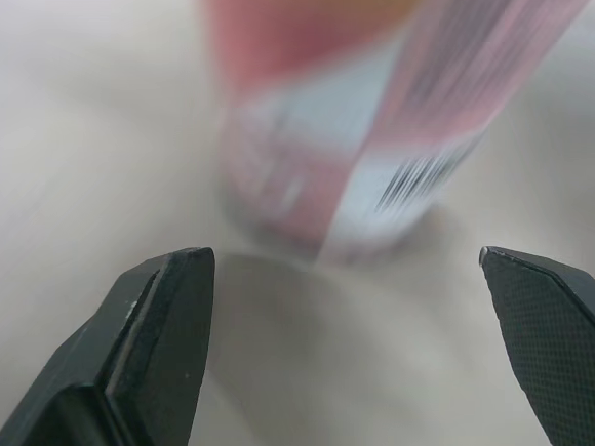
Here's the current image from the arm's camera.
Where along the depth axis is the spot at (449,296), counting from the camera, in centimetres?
10.3 centimeters
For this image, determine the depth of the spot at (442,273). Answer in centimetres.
10.6 centimeters
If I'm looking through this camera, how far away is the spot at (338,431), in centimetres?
8.8 centimeters
